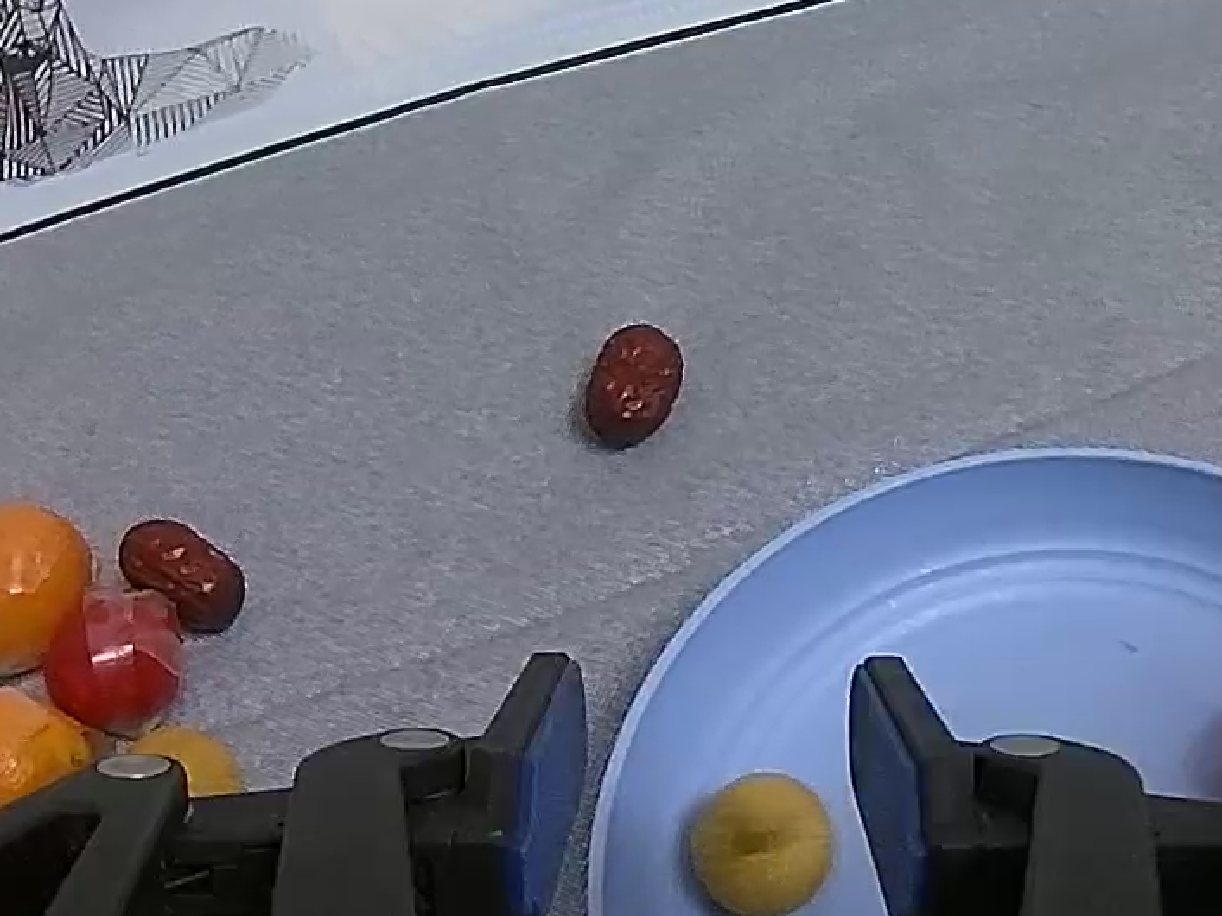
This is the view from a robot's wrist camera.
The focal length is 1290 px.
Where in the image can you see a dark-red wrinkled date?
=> (185, 572)
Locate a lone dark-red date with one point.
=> (635, 388)
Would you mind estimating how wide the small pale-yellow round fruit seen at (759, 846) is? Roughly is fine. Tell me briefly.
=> Something like 3 centimeters.
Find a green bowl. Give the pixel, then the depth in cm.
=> I don't see any green bowl in this image.
